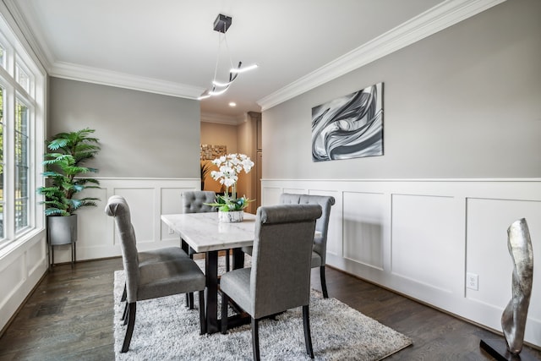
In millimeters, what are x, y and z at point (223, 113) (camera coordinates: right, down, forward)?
(-1048, -1492, 6211)

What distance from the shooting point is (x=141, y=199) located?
4008 millimetres

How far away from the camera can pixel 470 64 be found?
216 centimetres

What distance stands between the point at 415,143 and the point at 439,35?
3.03 feet

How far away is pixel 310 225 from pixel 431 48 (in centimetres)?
201

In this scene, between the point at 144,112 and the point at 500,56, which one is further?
the point at 144,112

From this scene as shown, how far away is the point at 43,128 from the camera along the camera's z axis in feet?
10.3

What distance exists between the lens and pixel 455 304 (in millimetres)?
2242

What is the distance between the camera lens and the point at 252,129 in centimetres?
610

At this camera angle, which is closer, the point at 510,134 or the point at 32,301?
the point at 510,134

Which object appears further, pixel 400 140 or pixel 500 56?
pixel 400 140

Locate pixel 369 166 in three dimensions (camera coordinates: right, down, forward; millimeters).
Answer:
(1073, -155, 3004)

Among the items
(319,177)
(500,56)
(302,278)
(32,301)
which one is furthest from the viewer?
(319,177)

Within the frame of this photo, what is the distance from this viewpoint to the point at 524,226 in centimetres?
159

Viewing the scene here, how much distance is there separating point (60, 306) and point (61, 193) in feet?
4.66

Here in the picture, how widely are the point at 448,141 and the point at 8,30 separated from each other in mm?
3691

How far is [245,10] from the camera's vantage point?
2322 millimetres

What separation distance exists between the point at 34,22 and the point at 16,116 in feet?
2.81

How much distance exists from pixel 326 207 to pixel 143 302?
5.92 feet

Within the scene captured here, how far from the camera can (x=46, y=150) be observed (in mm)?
3297

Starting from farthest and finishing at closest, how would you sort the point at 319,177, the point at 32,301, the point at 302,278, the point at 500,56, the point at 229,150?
the point at 229,150 > the point at 319,177 > the point at 32,301 > the point at 500,56 > the point at 302,278

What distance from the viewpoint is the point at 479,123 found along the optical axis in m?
2.11

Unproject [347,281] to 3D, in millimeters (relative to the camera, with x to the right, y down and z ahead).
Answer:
(825, 1095, 3000)
